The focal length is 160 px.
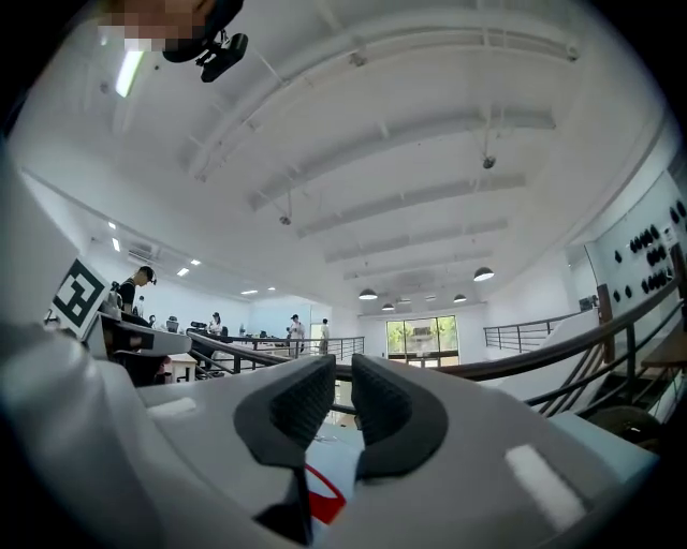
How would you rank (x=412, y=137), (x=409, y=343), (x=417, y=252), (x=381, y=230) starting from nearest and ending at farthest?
(x=412, y=137) < (x=381, y=230) < (x=417, y=252) < (x=409, y=343)

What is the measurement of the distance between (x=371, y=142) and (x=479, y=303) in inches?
296.37

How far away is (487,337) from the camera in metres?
5.356

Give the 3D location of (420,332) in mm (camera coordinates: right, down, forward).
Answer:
(3536, 2721, 6857)

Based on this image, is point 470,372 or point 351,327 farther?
point 351,327

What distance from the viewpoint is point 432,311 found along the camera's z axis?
6.699 metres

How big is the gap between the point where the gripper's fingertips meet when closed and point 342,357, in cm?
711.5

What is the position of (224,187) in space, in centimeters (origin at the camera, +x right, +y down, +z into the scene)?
(-234.7, -172.5, 256.8)

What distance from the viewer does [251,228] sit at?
3.316 m

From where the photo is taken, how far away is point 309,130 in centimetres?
188.1

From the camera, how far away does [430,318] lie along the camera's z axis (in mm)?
6780

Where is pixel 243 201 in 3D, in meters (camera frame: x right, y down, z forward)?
(-2.161, -1.576, 3.004)

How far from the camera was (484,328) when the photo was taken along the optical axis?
5.508 meters

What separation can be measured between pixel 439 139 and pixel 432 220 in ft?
7.704

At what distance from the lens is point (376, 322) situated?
7.584m

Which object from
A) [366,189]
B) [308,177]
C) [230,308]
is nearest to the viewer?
[308,177]

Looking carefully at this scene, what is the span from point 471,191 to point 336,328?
6133mm

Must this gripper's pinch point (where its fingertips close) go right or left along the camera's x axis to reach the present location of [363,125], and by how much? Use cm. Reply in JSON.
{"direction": "right", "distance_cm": 29.2}

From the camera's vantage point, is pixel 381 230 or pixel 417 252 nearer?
pixel 381 230

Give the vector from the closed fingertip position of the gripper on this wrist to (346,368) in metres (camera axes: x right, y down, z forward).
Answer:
(0.021, 0.451, 0.690)

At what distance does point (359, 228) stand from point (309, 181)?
6.548 feet

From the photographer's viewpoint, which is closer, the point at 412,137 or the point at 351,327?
the point at 412,137

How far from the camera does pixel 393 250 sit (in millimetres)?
4960

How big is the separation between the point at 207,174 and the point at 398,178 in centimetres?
347.8

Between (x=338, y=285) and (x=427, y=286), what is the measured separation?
401.4 cm

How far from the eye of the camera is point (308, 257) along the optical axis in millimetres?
4983

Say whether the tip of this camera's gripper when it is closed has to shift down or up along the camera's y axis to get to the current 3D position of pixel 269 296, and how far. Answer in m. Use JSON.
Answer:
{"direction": "down", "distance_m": 0.878}
